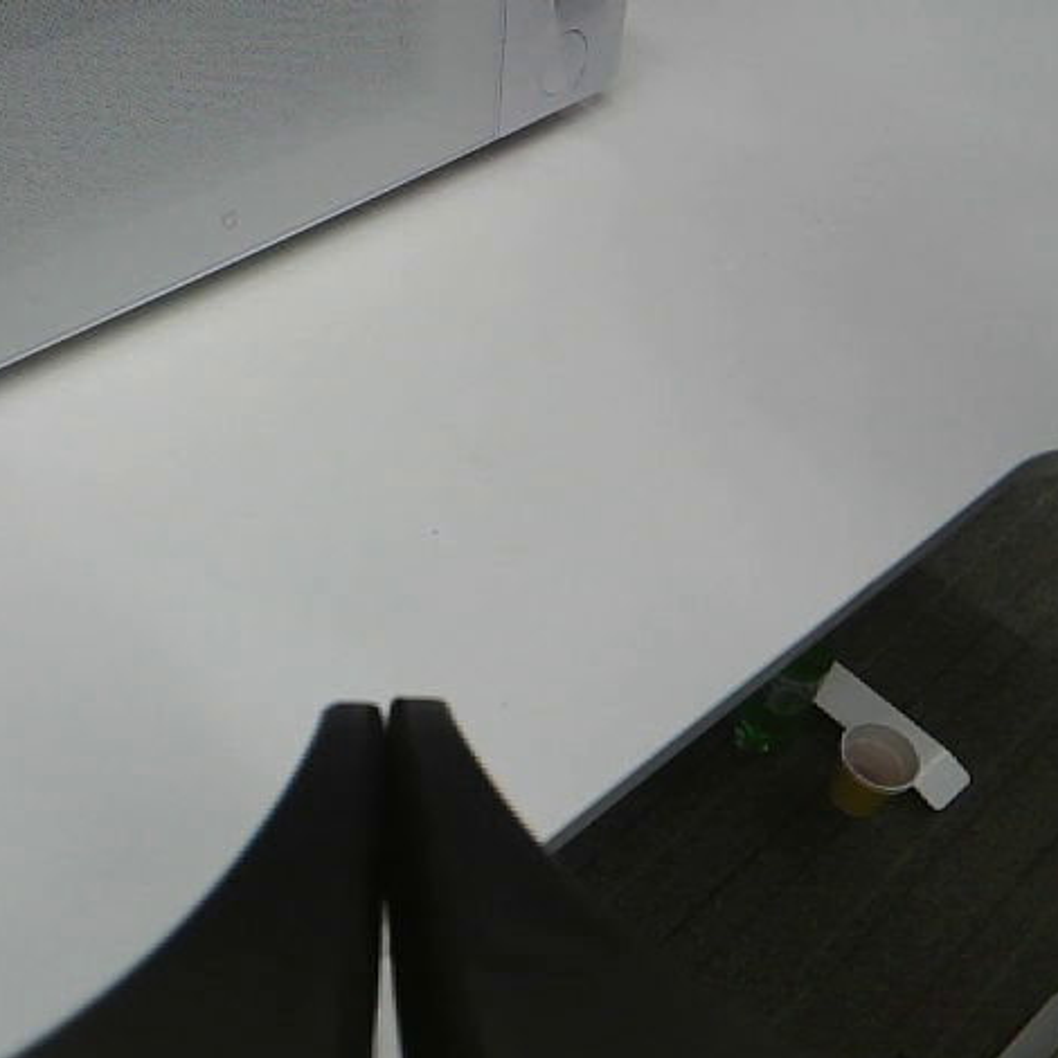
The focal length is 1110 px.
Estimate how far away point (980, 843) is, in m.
1.142
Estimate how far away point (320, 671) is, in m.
0.420
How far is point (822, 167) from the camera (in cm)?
63.5
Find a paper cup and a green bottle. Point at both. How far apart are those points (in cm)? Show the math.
Paper cup: at (876, 770), depth: about 115.4 cm
Green bottle: at (768, 721), depth: about 120.4 cm
Offset across the image: about 10.1 cm
Depth offset = 120.4 - 115.4 = 5.0 cm
Distance = sqrt(offset across the image^2 + depth offset^2) = sqrt(10.1^2 + 5.0^2) = 11.3 cm
